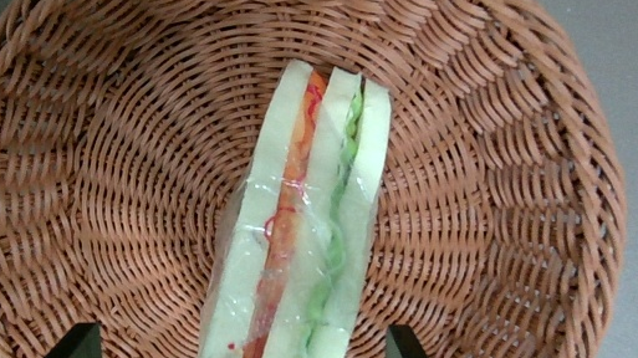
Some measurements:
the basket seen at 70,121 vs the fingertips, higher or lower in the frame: Higher.
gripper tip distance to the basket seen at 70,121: 6 inches.
